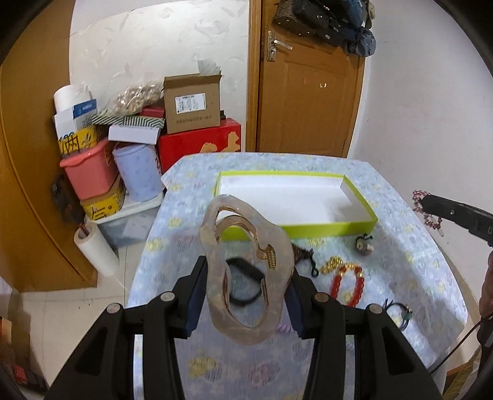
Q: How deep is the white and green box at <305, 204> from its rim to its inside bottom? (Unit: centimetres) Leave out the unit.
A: 3.0
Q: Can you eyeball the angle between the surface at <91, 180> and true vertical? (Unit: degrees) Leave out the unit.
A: 5
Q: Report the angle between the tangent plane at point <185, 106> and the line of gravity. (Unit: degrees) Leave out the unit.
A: 0
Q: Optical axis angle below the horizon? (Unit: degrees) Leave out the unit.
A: 38
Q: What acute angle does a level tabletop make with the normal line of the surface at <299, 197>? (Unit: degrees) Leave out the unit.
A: 88
